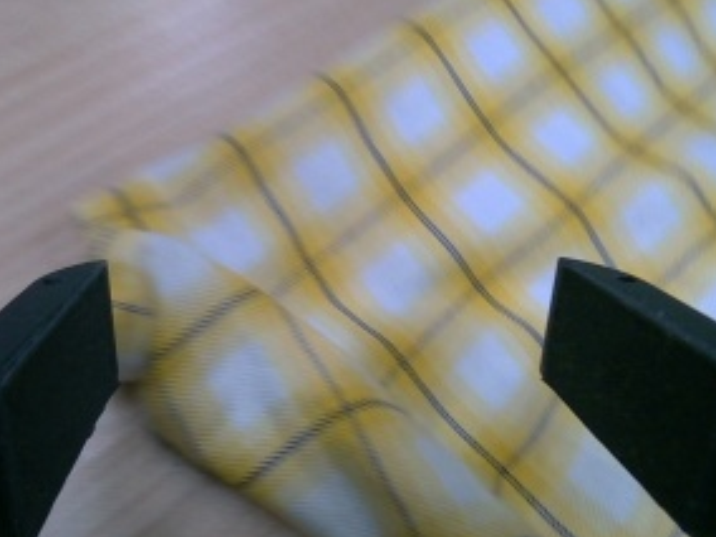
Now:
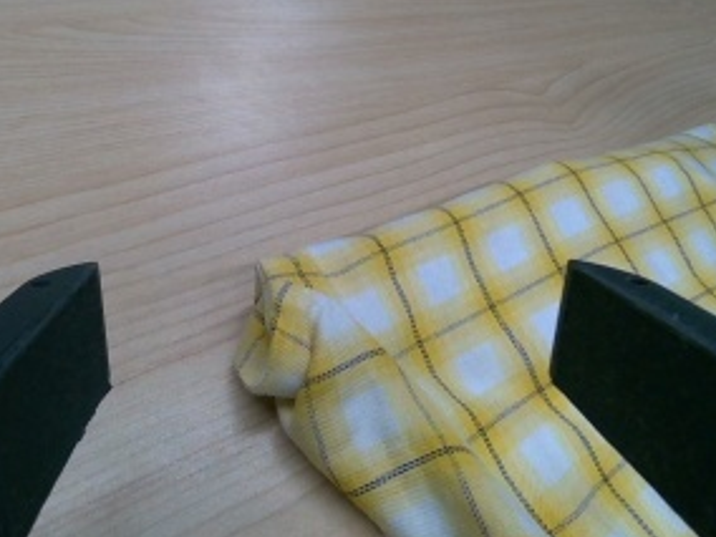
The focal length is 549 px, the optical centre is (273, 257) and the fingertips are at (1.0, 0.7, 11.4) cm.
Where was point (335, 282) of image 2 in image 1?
[180, 213]
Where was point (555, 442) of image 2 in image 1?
[503, 351]
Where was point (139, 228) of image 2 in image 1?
out of view
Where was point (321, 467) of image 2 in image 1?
[195, 460]
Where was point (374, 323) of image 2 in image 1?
[239, 256]
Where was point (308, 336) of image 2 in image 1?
[146, 298]
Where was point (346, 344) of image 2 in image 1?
[199, 295]
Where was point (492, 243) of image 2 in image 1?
[394, 111]
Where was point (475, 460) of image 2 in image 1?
[389, 411]
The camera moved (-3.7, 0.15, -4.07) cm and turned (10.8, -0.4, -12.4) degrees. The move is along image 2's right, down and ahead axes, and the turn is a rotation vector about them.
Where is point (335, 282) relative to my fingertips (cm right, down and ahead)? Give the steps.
Match in image 1: (180, 213)
Lens distortion: small
Corrected for the turn = (180, 213) rotated by (-10.8, 0.4, 12.4) degrees = (184, 297)
Shift in x = 184 - 335 = -151 px
Pixels from centre = 184 - 273 = -89 px
Depth = (focal length · move right - pixels from centre · move ahead) / shift = (549 · (-3.7) - (-89) · (-4.07)) / (-151) = (-2031.3 - 362.23) / (-151) = -2393.53 / (-151) = 15.9 cm
Right of the camera = (x - centre x) · depth / focal length = (335 - 273) · 15.9 / 549 = 1.8 cm
Down from the camera = (y - centre y) · depth / focal length = (282 - 257) · 15.9 / 549 = 0.7 cm
From the fingertips = (right, down, depth) - fingertips = (1.8, 0.7, 15.9) - (1.0, 0.7, 11.4) = (0.8, 0.0, 4.5) cm
If I closed now, would that point be between the fingertips? no
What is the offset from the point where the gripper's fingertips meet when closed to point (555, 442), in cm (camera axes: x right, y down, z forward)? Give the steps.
Match in image 1: (503, 351)
Lens distortion: small
Corrected for the turn = (503, 351) rotated by (-10.8, 0.4, 12.4) degrees = (483, 514)
Shift in x = 483 - 555 = -72 px
Pixels from centre = 483 - 273 = 210 px
Depth = (focal length · move right - pixels from centre · move ahead) / shift = (549 · (-3.7) - 210 · (-4.07)) / (-72) = (-2031.3 - (-854.7)) / (-72) = -1176.6 / (-72) = 16.3 cm
Right of the camera = (x - centre x) · depth / focal length = (555 - 273) · 16.3 / 549 = 8.4 cm
Down from the camera = (y - centre y) · depth / focal length = (442 - 257) · 16.3 / 549 = 5.5 cm
From the fingertips = (right, down, depth) - fingertips = (8.4, 5.5, 16.3) - (1.0, 0.7, 11.4) = (7.4, 4.8, 4.9) cm
If I closed now, would that point be between the fingertips? no
